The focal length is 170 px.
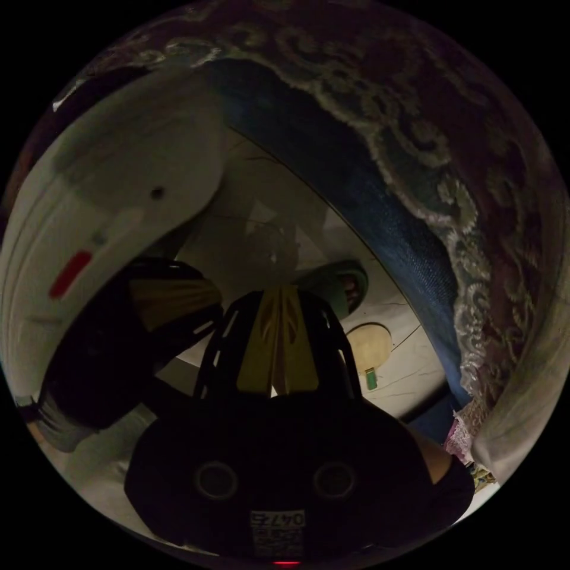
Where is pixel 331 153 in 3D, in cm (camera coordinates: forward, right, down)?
(24.6, 8.1, -25.6)

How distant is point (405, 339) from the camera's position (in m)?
0.902

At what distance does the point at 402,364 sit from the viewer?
94.0 cm

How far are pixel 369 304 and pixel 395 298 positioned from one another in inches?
6.99

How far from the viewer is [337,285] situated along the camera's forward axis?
0.783m

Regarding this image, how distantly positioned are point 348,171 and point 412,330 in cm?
105.3

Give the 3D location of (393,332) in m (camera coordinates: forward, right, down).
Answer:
(0.897, 0.652, 0.255)

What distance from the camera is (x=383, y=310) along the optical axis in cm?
87.4

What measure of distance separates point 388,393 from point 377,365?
0.335m

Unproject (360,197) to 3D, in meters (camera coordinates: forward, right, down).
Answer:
(0.314, 0.158, -0.203)

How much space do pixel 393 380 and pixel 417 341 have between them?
0.328 meters

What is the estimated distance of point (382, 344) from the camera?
36.31 inches

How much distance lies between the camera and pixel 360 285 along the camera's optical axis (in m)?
0.821

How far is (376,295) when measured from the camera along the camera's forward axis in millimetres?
853

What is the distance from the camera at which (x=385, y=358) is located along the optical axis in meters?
0.941

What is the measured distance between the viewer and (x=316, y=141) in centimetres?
23.7
